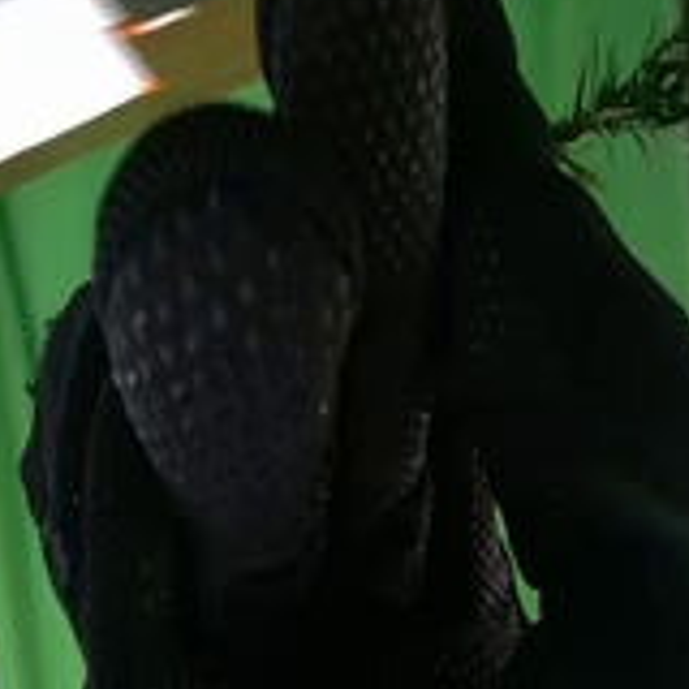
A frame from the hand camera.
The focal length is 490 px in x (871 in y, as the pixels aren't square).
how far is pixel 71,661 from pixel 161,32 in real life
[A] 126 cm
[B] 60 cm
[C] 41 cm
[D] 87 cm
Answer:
[A]
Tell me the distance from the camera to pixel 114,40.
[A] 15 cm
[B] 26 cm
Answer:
[B]
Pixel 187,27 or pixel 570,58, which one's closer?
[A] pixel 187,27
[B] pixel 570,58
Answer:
[A]
